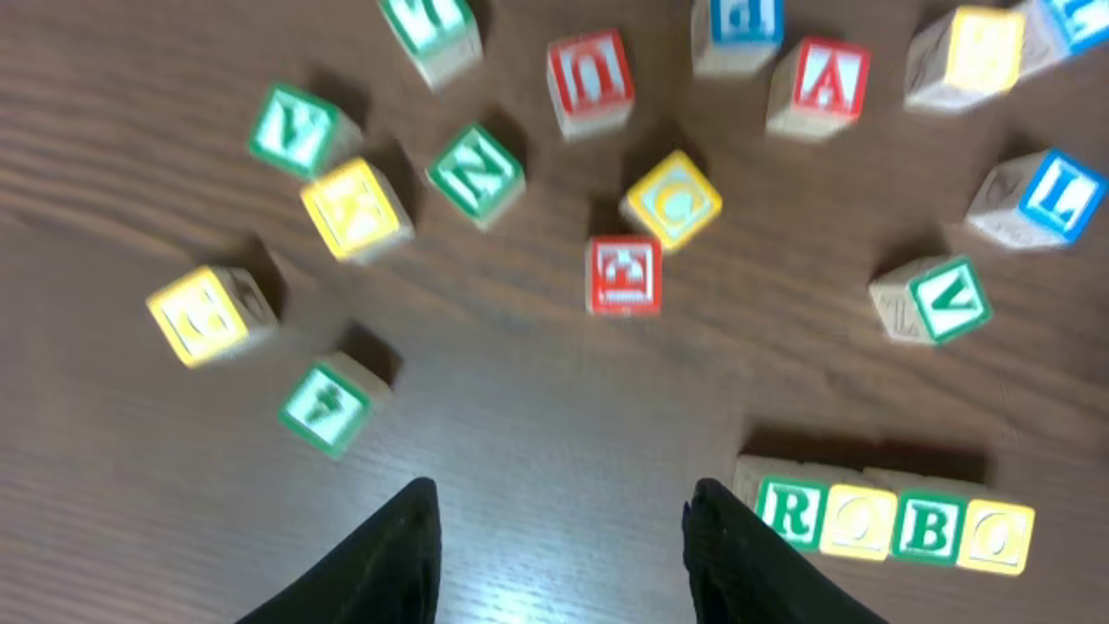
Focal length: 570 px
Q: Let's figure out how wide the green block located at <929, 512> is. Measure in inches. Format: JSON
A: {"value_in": 1.1}
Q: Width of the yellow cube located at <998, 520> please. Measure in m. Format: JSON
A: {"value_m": 0.028}
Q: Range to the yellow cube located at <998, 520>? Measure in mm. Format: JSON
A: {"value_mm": 239}
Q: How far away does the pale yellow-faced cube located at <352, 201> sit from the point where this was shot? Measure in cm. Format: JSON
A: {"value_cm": 22.7}
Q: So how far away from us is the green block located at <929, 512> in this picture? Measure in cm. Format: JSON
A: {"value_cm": 23.9}
